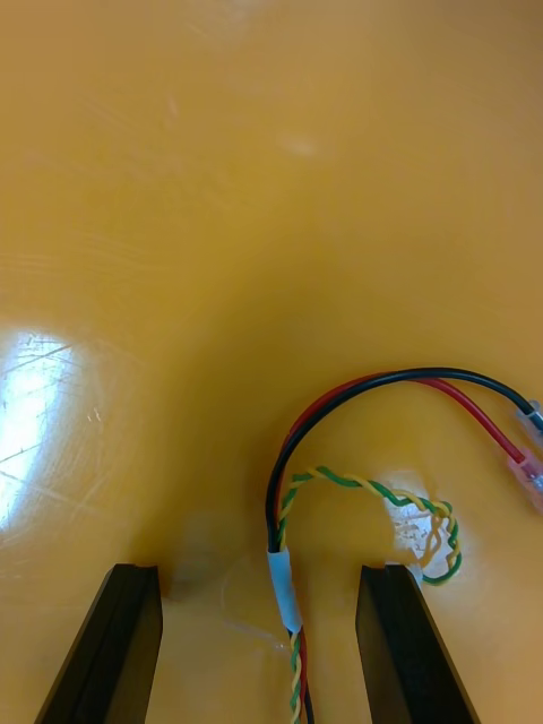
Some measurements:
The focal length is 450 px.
> Can you tell me whether the spot at (356, 597) or the spot at (304, 2) is closer to the camera?
The spot at (304, 2).
> The spot at (156, 698) is further than the spot at (166, 110) by how much in cm?
~4.8 centimeters.
> If I drew a straight line from the spot at (156, 698) to the spot at (304, 2), how long would it be in cm?
~15.7 centimeters.
> distance the spot at (319, 141) and the spot at (356, 597)
Measure in cm.
~9.9 centimeters.
> how far away is the spot at (166, 110) from the spot at (59, 70)
Measure in cm.
~1.7 centimeters.
> Estimate the distance between the camera and the spot at (319, 141). Measure in cm.
~7.3 centimeters.
